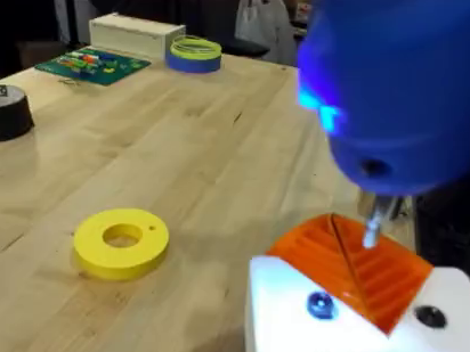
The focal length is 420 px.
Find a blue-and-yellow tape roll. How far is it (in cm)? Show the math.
Location: (194, 52)
Endpoints: (168, 51), (221, 58)
Apparent size = √((221 − 168)² + (58 − 51)²) = 53 px
Real size ≈ 11.1 cm
Depth = focal length × real size / apparent size = 420 × 11.1 / 53 = 88.0 cm
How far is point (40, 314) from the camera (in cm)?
33.7
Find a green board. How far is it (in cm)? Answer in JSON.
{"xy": [91, 64], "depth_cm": 82.7}
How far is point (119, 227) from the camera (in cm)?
41.7
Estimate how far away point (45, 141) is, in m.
0.57
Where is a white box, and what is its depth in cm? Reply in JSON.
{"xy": [137, 37], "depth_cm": 90.6}
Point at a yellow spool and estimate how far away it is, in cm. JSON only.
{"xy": [121, 242], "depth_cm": 41.4}
